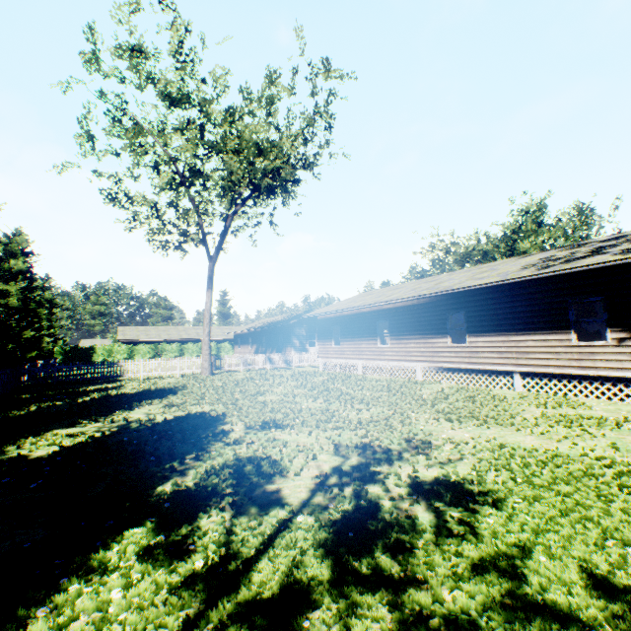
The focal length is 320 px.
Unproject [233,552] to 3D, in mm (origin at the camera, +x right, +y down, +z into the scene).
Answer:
(-877, 2526, 3361)

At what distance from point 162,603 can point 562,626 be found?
10.5 ft

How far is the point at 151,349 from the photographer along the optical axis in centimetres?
4606

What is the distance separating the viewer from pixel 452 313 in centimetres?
1527

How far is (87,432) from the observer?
829cm

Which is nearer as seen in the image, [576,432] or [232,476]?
[232,476]

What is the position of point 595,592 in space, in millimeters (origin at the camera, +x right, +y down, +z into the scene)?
(2393, 2359, 2691)

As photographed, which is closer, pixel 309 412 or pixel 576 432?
pixel 576 432

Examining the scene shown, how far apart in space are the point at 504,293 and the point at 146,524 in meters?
14.1

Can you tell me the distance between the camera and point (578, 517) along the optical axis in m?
3.86

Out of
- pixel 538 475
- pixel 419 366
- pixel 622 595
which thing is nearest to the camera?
pixel 622 595

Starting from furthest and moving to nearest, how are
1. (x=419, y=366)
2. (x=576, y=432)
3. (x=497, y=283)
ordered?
(x=419, y=366) > (x=497, y=283) > (x=576, y=432)

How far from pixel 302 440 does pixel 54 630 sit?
5120 mm

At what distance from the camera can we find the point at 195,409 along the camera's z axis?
11.0m

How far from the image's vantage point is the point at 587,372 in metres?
10.7

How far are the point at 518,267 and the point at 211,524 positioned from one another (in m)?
14.8

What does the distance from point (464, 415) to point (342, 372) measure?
1339cm

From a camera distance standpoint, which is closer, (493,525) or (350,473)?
(493,525)

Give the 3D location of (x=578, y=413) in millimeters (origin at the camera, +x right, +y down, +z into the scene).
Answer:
(7131, 2662, 8562)

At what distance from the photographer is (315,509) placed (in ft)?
14.0

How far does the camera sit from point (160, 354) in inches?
1871

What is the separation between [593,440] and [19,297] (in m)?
39.6

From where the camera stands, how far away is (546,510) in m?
4.02
